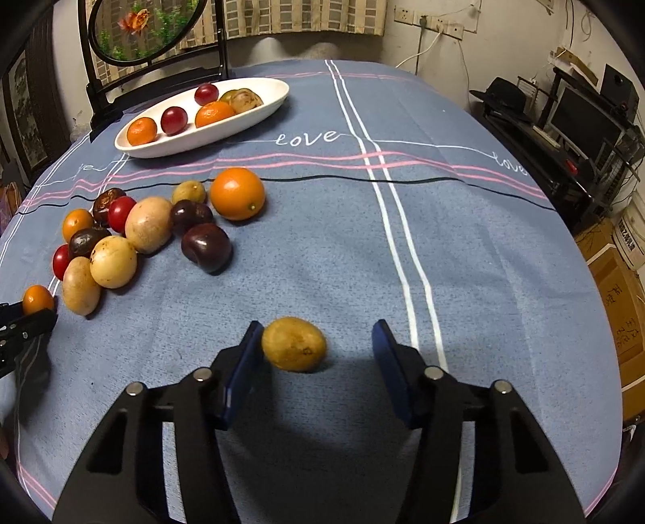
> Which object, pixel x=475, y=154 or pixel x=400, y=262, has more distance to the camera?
Pixel x=475, y=154.
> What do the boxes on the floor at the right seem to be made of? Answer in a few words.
Brown cardboard
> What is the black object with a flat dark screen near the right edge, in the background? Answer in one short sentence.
It looks like a monitor.
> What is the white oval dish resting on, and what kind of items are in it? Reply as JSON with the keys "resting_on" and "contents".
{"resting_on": "table covered with a blue cloth", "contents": "small orange and red fruits and others"}
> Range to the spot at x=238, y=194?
0.148m.
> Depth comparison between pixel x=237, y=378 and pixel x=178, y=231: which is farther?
Pixel x=178, y=231.
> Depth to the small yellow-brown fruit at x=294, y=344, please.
0.098m.
